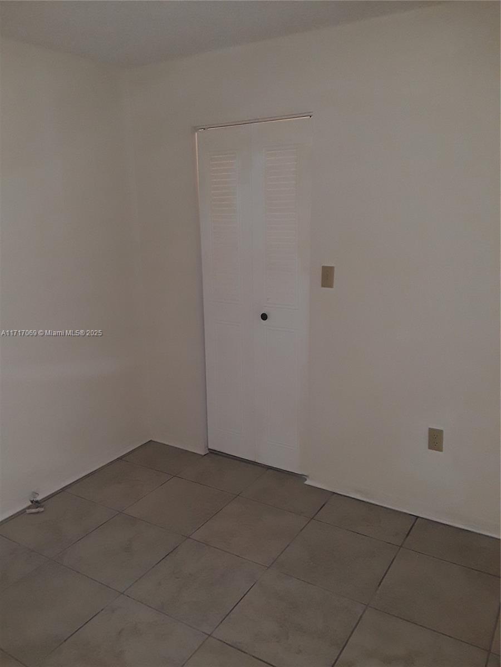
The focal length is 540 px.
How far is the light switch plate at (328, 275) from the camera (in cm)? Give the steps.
Opposite edges: (328, 265), (327, 288)
Physical span ≈ 12.1 cm
Apparent span = √((328 - 327)² + (288 - 265)²) = 23 px
Distance from the camera = focal length × physical span / apparent span = 540 × 12.1 / 23 = 284.1 cm
